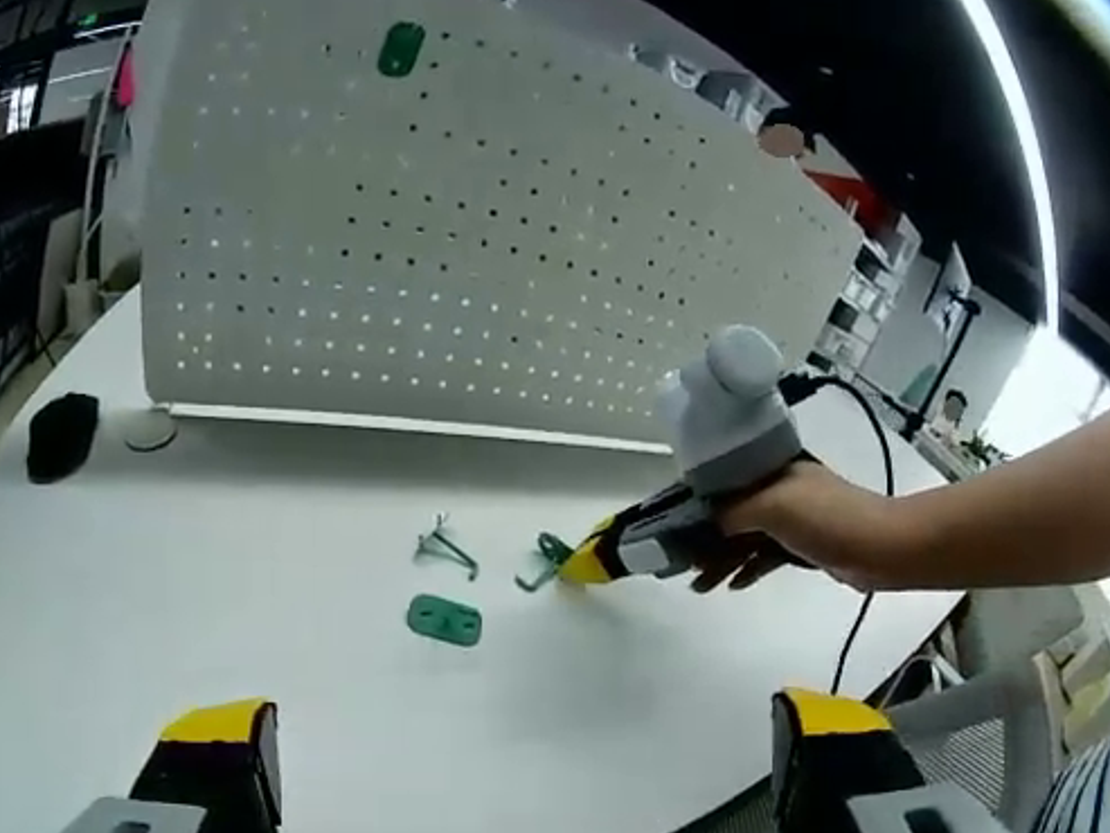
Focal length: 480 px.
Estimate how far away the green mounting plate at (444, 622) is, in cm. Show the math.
Real size ≈ 4.5 cm
Edges: (408, 609), (481, 632)
Size in pixels = √((481 − 408)² + (632 − 609)²) = 77 px
Distance = focal length × real size / size in pixels = 480 × 4.5 / 77 = 28.1 cm
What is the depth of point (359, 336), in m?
0.355
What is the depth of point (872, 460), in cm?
95.1
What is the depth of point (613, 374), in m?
0.461
